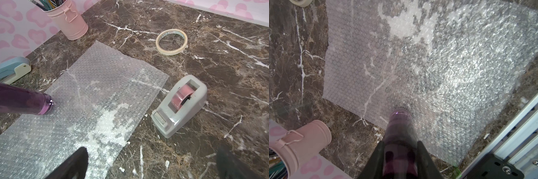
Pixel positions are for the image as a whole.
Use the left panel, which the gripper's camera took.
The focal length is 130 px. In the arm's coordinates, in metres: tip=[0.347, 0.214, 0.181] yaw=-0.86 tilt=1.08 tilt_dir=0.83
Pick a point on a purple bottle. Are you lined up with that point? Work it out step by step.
Purple bottle: at (10, 99)
Where the gripper would land if it went straight down: (172, 167)
Error right in the picture ≈ -0.303 m
Error up in the picture ≈ 0.104 m
Picture right, in the arm's axes = (cos(yaw), sin(yaw)) = (cos(-0.86), sin(-0.86)) = (0.652, -0.758)
Picture up, in the arm's axes = (-sin(yaw), cos(yaw)) = (0.758, 0.652)
Move = error right × picture right + error up × picture up = -0.303 × (0.652, -0.758) + 0.104 × (0.758, 0.652) = (-0.119, 0.297) m
Target = tip + move = (0.347, 0.214) + (-0.119, 0.297) = (0.228, 0.511) m
Distance to move = √((-0.119)² + 0.297²) = 0.320 m
Lined up (within 0.02 m)? 0.320 ≥ 0.02, so no
